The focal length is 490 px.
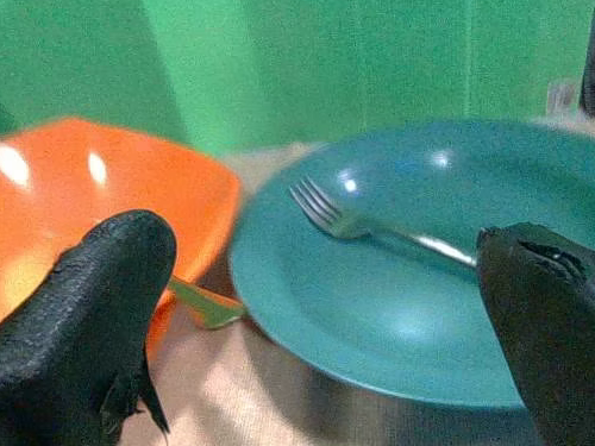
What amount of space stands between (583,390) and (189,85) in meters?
0.38

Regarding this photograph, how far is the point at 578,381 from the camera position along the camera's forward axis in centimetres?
7.1

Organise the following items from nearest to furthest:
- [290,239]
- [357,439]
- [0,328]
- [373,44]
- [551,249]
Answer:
[0,328]
[551,249]
[357,439]
[290,239]
[373,44]

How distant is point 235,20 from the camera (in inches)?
14.30

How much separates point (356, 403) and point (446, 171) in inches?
6.93

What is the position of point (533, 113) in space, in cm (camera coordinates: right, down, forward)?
(18.5, -8.6, 38.2)

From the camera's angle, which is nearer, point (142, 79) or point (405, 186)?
point (405, 186)

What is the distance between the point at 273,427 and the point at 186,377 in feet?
0.17

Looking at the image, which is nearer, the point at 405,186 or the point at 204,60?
the point at 405,186

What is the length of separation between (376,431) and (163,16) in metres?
0.33

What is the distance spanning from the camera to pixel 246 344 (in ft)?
0.81

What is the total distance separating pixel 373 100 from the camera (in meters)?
0.39

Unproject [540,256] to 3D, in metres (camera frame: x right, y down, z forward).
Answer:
(0.041, 0.006, 0.083)

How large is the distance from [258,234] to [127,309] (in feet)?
0.65

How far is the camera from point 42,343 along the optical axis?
0.196 ft

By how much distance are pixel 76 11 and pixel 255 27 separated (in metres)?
0.14

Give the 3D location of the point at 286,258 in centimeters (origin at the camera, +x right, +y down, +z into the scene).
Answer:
(-0.6, 2.0, 26.8)

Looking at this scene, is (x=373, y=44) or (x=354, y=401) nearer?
(x=354, y=401)

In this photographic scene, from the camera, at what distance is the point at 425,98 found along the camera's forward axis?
0.38 m

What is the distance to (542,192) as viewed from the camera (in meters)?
0.29

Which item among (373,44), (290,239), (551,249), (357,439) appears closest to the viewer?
(551,249)

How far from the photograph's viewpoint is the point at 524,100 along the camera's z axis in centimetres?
37.6

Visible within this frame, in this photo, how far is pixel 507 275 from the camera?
0.294ft
